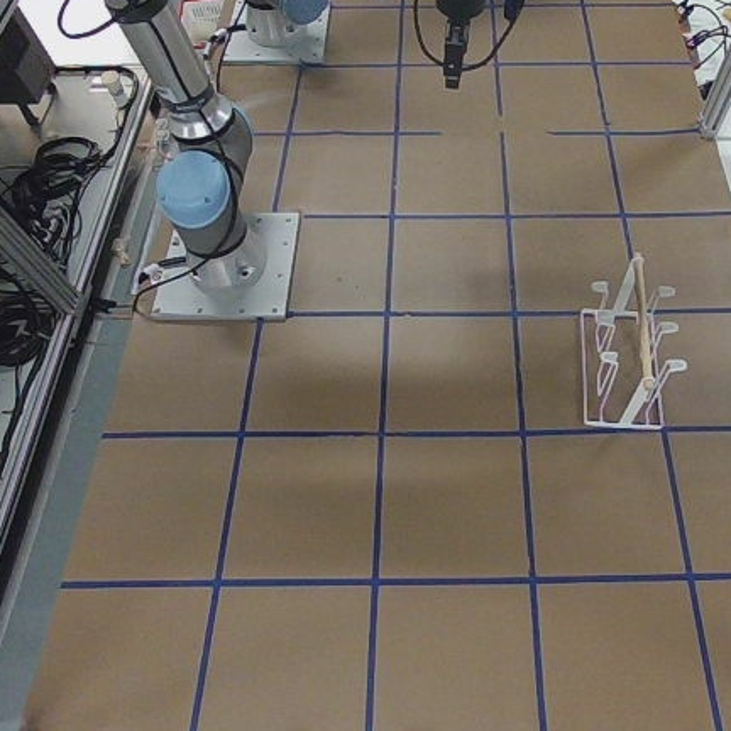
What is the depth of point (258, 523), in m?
0.99
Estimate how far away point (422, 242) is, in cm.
126.4
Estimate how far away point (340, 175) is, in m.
1.35
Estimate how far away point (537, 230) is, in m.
1.27
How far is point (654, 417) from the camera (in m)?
1.07
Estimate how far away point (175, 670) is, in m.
0.89
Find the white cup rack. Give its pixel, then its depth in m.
(621, 362), 1.118 m
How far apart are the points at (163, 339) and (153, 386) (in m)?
0.10
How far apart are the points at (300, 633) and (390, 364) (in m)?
0.46
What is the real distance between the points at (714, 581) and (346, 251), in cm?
87.5
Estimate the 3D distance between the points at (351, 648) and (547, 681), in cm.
28.3
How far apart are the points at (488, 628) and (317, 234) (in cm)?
80.4
